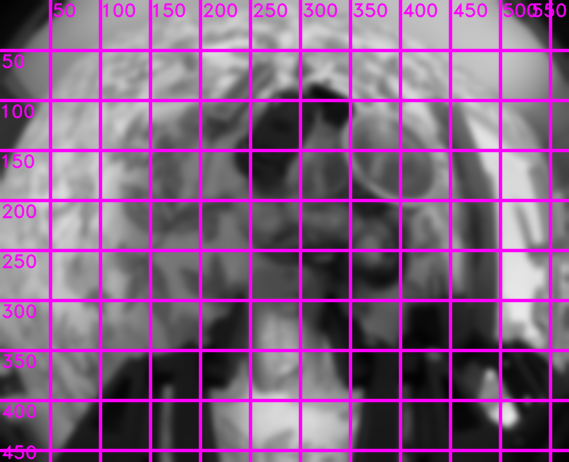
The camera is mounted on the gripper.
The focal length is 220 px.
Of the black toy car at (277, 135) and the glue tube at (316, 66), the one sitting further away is the glue tube.
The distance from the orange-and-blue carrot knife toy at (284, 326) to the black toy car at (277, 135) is 106 mm.
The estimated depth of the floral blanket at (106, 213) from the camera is 130 mm.
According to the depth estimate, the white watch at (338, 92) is 118 mm from the camera.
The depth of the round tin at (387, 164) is 113 mm.
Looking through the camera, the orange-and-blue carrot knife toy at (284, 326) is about 100 mm away.
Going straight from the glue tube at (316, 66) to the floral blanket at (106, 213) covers 210 mm.
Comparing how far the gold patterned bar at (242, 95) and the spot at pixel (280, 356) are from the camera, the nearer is the spot at pixel (280, 356).
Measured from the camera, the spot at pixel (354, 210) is 105 mm away.
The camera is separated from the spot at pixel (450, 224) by 134 mm.
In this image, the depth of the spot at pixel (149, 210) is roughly 131 mm.
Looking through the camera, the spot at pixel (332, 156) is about 141 mm away.
